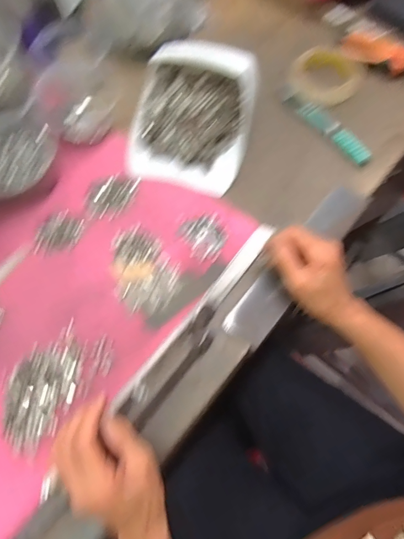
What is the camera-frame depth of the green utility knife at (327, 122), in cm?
52.5
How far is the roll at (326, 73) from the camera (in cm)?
54.4
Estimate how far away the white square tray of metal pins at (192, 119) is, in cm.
50.1
